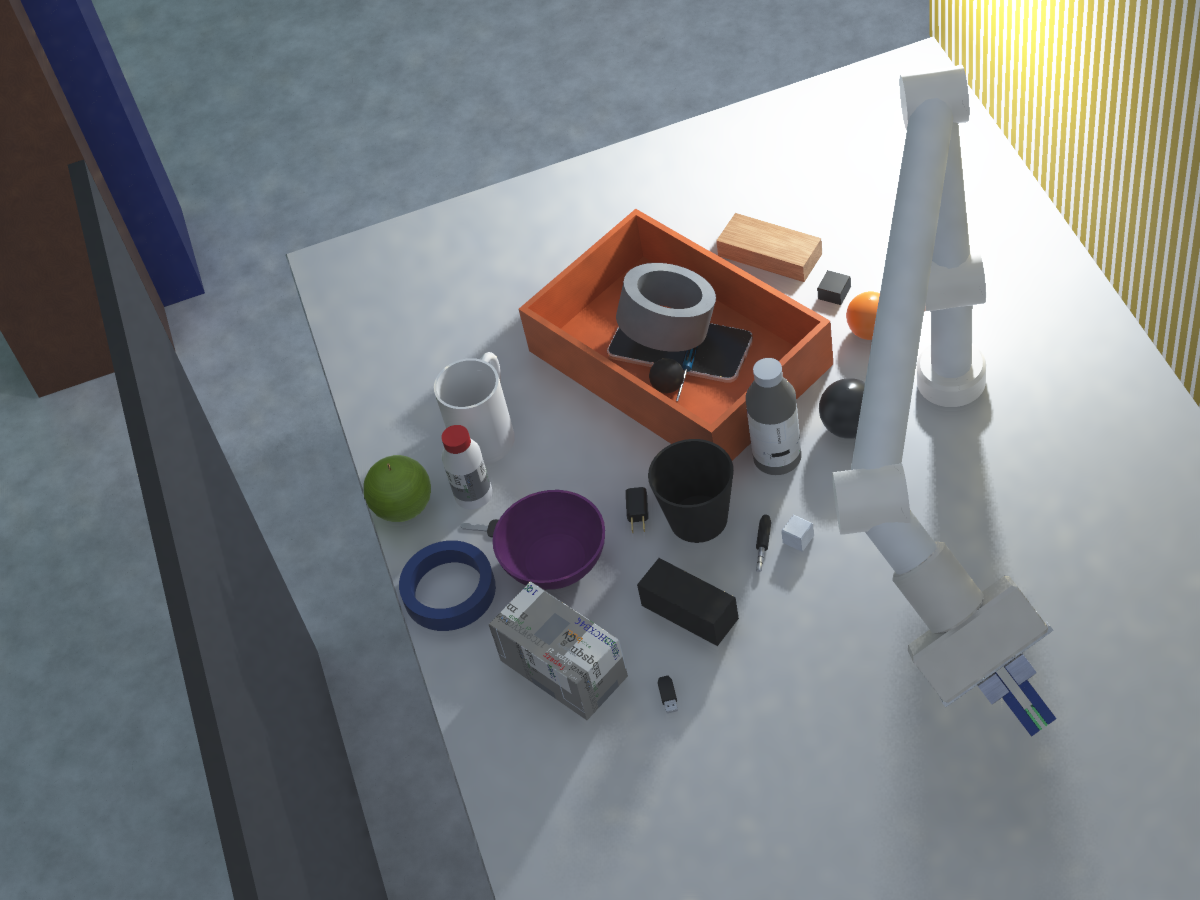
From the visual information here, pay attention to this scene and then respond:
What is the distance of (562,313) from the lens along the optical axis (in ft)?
7.544

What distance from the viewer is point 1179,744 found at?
187.0cm

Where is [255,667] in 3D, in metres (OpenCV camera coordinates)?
(-0.391, 0.247, 2.203)

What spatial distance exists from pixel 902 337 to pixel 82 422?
2063 mm

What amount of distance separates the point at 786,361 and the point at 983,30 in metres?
0.535

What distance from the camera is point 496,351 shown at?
2308mm

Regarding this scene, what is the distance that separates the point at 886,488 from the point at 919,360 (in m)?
0.458

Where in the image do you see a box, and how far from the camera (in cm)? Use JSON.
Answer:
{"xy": [688, 601], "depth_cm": 200.1}

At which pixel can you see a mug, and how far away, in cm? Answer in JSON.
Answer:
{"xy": [476, 404], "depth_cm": 212.6}

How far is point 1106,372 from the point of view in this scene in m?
2.161

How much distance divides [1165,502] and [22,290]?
208.2cm

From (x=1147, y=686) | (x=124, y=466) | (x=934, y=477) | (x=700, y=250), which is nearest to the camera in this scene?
(x=1147, y=686)

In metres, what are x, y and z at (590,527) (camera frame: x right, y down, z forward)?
(-0.010, 0.084, 2.102)

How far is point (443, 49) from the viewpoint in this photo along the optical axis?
399.3cm

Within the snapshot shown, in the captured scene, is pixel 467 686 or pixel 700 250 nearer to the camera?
pixel 467 686

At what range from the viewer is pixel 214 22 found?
163.59 inches

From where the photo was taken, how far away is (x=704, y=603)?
6.550ft

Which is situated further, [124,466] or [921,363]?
[124,466]

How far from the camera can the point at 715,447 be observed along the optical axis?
206.9cm
